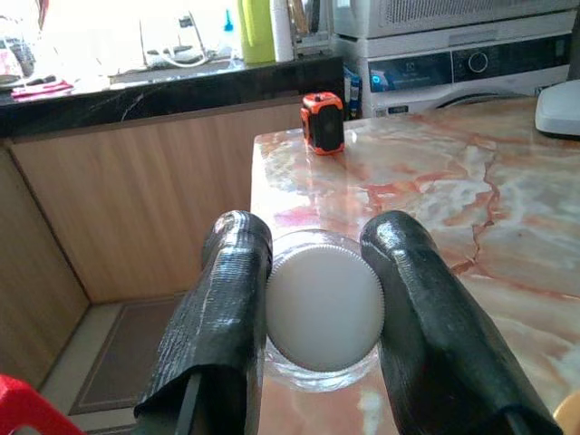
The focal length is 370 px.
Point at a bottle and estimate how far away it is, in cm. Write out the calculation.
Position in the image: (255, 54)
Edge pixels: (240, 32), (271, 29)
Size in pixels = √((271 − 240)² + (32 − 29)²) = 31 px
Actual size ≈ 9.5 cm
Distance = focal length × actual size / size in pixels = 370 × 9.5 / 31 = 113.4 cm
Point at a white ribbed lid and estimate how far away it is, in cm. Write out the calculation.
Position in the image: (324, 304)
Edge pixels: (324, 245), (324, 371)
Size in pixels = 371 − 245 = 126 px
Actual size ≈ 2.7 cm
Distance = focal length × actual size / size in pixels = 370 × 2.7 / 126 = 7.9 cm
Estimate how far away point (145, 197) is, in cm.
120.8
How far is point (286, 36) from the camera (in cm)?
103.6
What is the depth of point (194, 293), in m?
0.070
